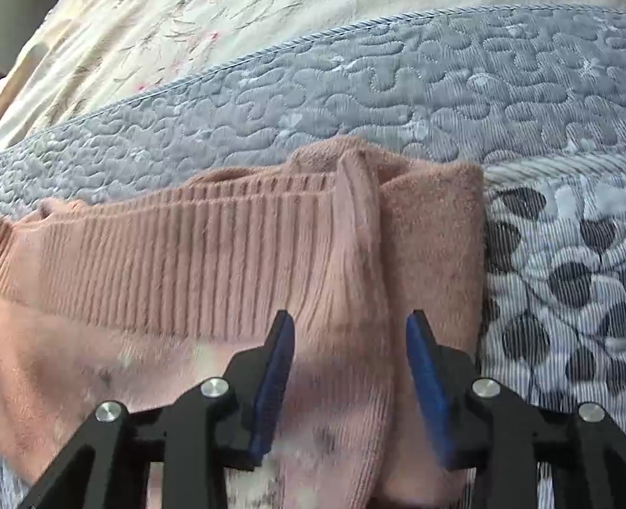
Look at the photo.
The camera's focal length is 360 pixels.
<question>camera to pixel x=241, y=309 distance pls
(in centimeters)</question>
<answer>18.0cm</answer>
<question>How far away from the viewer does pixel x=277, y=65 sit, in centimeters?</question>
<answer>28.1cm</answer>
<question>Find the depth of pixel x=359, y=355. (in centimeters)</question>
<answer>13.7cm</answer>
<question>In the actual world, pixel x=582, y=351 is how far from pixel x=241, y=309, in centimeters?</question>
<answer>16.5cm</answer>
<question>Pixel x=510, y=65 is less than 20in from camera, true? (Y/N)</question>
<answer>Y</answer>
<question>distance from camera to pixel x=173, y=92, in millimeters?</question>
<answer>329mm</answer>
